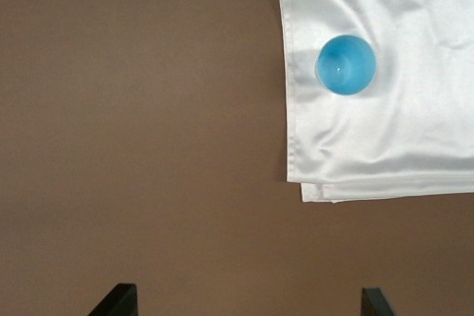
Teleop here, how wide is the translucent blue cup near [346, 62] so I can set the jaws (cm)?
The estimated width of the translucent blue cup near [346, 62] is 7.3 cm.
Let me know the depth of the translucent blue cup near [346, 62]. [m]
Measured from the camera, the translucent blue cup near [346, 62] is 0.465 m away.
